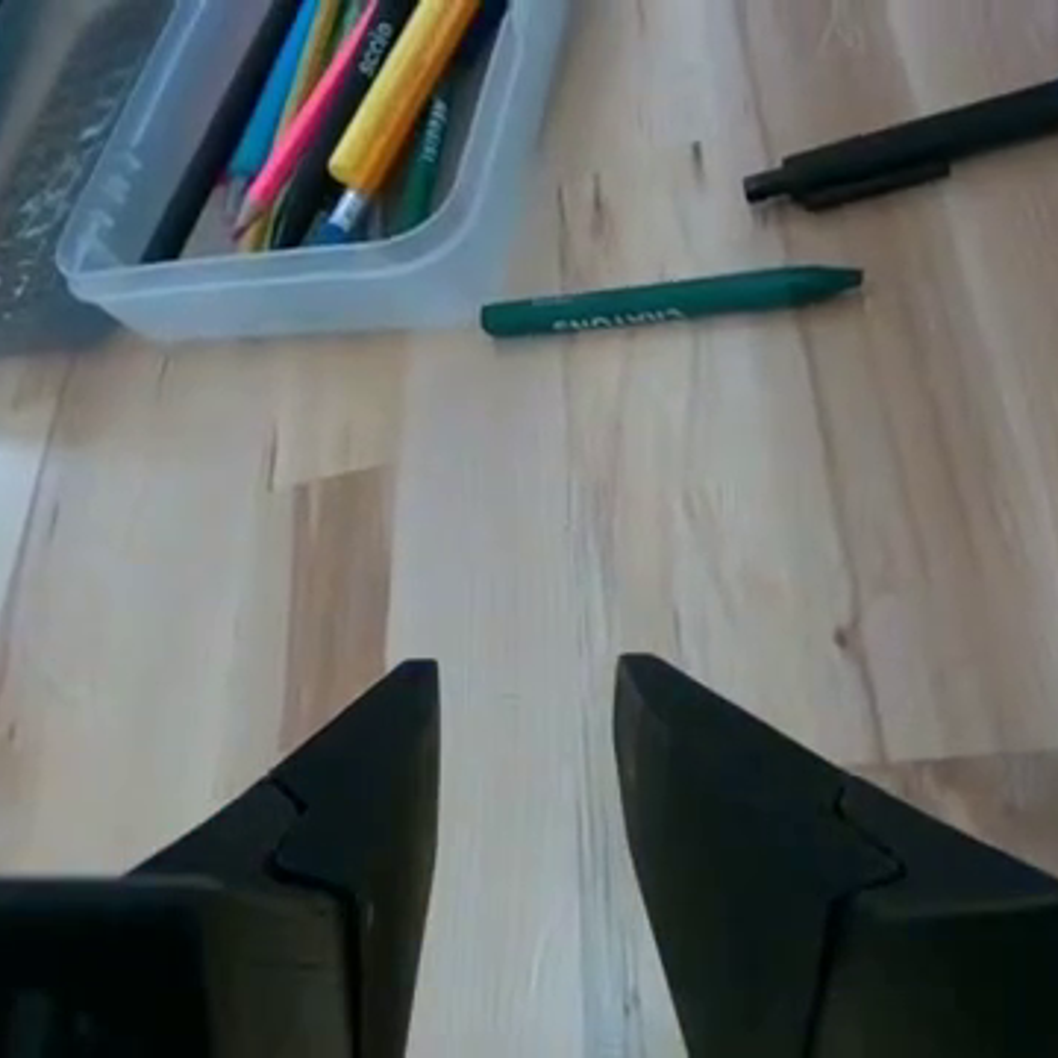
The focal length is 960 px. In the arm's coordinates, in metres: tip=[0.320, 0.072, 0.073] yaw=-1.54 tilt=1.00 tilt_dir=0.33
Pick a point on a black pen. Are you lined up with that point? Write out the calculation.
Black pen: at (903, 157)
Where the gripper would land, going straight down: (693, 868)
Offset right in the image ≈ 0.071 m
Offset up in the image ≈ 0.142 m
Image right, in the arm's axes = (cos(yaw), sin(yaw)) = (cos(-1.54), sin(-1.54)) = (0.031, -1.000)
Image up, in the arm's axes = (-sin(yaw), cos(yaw)) = (1.000, 0.031)
Move = offset right × image right + offset up × image up = 0.071 × (0.031, -1.000) + 0.142 × (1.000, 0.031) = (0.144, -0.067) m
Target = tip + move = (0.320, 0.072) + (0.144, -0.067) = (0.464, 0.005) m
Length of the move = √(0.144² + (-0.067)²) = 0.159 m
Lined up (within 0.02 m)? 0.159 ≥ 0.02, so no
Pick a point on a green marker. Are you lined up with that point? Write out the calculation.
Green marker: at (786, 289)
Where the gripper would land, going straight down: (693, 868)
Offset right in the image ≈ 0.041 m
Offset up in the image ≈ 0.117 m
Image right, in the arm's axes = (cos(yaw), sin(yaw)) = (cos(-1.54), sin(-1.54)) = (0.031, -1.000)
Image up, in the arm's axes = (-sin(yaw), cos(yaw)) = (1.000, 0.031)
Move = offset right × image right + offset up × image up = 0.041 × (0.031, -1.000) + 0.117 × (1.000, 0.031) = (0.118, -0.037) m
Target = tip + move = (0.320, 0.072) + (0.118, -0.037) = (0.438, 0.035) m
Length of the move = √(0.118² + (-0.037)²) = 0.124 m
Lined up (within 0.02 m)? 0.124 ≥ 0.02, so no
